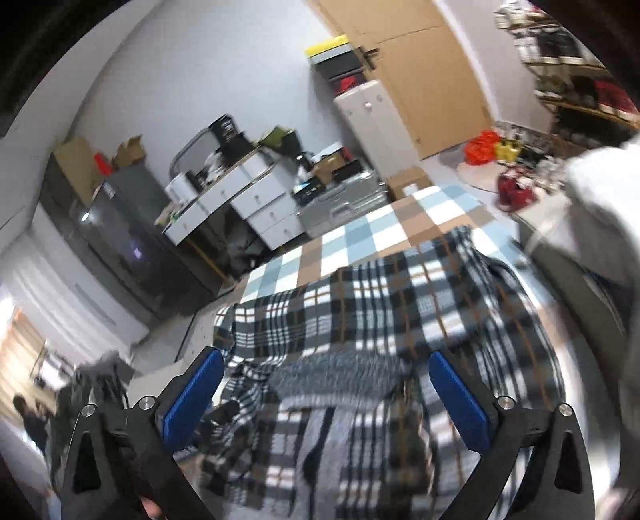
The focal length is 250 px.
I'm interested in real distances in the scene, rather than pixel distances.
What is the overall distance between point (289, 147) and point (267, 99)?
46.6cm

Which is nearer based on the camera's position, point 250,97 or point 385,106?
point 385,106

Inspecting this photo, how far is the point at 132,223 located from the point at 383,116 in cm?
180.8

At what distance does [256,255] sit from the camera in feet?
5.599

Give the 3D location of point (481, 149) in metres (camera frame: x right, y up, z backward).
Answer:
(0.907, 0.759, -1.103)

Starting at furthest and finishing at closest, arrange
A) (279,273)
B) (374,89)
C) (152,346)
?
(152,346) > (374,89) > (279,273)

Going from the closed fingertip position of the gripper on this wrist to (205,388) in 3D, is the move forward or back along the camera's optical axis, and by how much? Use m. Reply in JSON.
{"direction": "back", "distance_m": 0.045}

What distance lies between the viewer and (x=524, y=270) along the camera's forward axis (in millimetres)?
247

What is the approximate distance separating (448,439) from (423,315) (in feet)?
0.435

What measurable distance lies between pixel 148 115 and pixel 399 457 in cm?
236.7

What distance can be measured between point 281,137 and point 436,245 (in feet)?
4.349

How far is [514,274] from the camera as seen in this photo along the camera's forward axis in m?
0.239

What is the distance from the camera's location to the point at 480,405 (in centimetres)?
6.2

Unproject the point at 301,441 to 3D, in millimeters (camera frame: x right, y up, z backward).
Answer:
(-32, -193, -243)

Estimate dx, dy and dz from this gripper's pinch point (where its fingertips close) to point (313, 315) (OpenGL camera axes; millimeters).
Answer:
(-21, -13, -193)

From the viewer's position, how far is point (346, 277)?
0.319 metres

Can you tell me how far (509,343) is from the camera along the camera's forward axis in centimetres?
19.7

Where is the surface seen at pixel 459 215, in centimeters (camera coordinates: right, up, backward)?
(23.9, 11.2, -39.3)

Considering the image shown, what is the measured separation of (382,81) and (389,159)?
2.286ft

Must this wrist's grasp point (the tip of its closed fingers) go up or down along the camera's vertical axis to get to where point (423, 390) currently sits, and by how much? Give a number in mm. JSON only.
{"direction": "down", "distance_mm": 75}

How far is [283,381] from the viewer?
29.2cm

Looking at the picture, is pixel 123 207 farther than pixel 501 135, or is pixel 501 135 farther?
pixel 123 207

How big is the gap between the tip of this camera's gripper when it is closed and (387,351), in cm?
13.0

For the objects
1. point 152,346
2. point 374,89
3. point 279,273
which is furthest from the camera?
point 152,346

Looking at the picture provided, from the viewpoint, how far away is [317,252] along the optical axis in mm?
567

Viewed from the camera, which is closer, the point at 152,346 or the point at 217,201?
the point at 217,201

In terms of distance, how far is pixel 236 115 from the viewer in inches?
54.72
